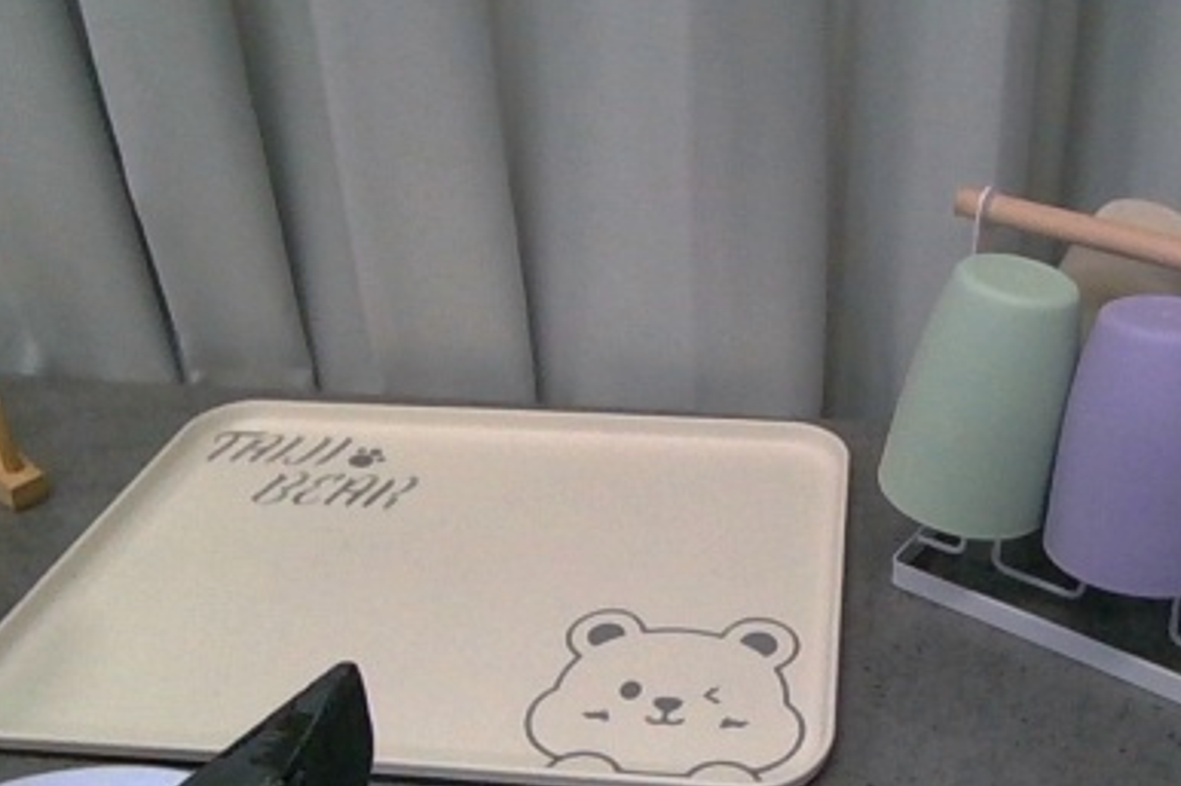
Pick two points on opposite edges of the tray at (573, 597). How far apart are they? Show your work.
Real size ~ 38.0 cm
Opposite edges: (51, 570), (836, 615)
Size in pixels = sqrt((836 - 51)**2 + (615 - 570)**2) = 786 px
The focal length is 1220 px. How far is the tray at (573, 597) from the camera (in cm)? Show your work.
Depth = focal length * real size / size in pixels = 1220 * 38.0 / 786 = 59.0 cm
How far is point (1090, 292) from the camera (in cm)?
52.9
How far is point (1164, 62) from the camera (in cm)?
63.1
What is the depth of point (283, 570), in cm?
59.8
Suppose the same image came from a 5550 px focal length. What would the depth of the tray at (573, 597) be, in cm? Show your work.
Depth = focal length * real size / size in pixels = 5550 * 38.0 / 786 = 268.3 cm
